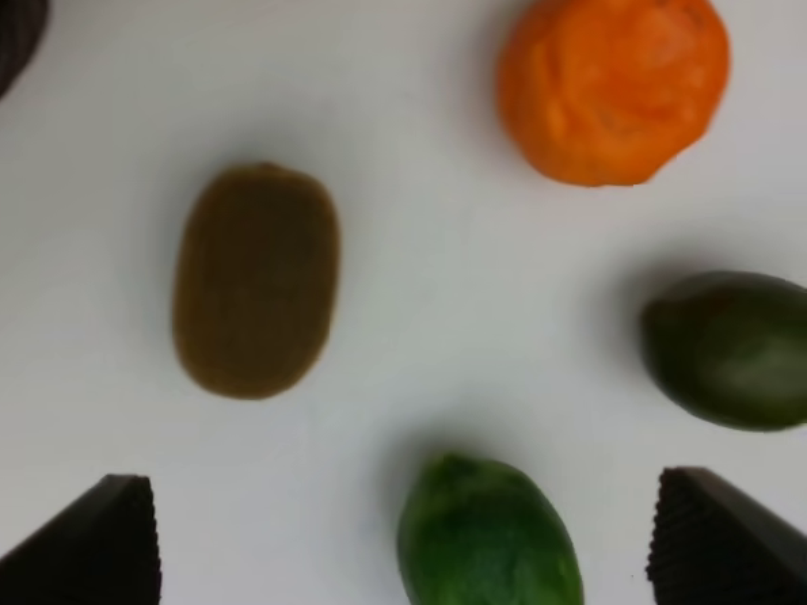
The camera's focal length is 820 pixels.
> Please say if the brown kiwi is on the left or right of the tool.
left
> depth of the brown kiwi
23.0 cm
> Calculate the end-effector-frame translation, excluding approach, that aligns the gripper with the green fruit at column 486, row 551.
right 3.0 cm, down 9.5 cm
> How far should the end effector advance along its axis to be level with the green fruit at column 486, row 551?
10.0 cm
